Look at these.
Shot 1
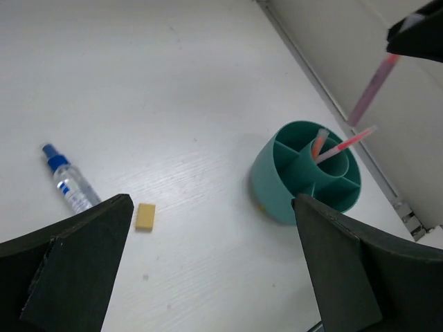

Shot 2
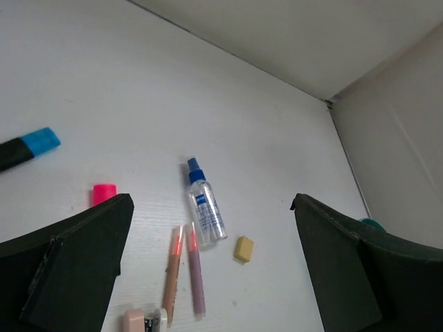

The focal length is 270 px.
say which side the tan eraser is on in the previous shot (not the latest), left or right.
left
